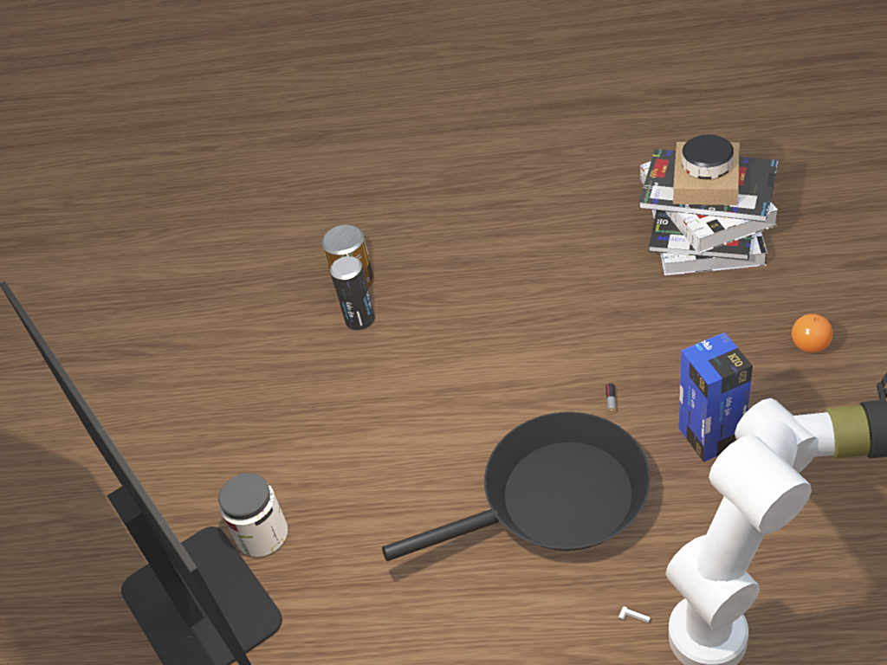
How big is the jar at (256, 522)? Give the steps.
Physical size: about 12.6 cm
Endpoints: (234, 476), (271, 551)
Size in pixels = sqrt((271 - 234)^2 + (551 - 476)^2) = 84 px
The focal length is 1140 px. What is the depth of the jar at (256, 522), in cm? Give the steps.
Depth = focal length * physical size / size in pixels = 1140 * 12.6 / 84 = 171.0 cm
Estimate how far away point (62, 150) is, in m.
2.435
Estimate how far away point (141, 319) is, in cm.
205.1
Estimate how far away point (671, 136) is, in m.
2.198
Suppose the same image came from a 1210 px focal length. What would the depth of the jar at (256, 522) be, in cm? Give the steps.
Depth = focal length * physical size / size in pixels = 1210 * 12.6 / 84 = 181.5 cm
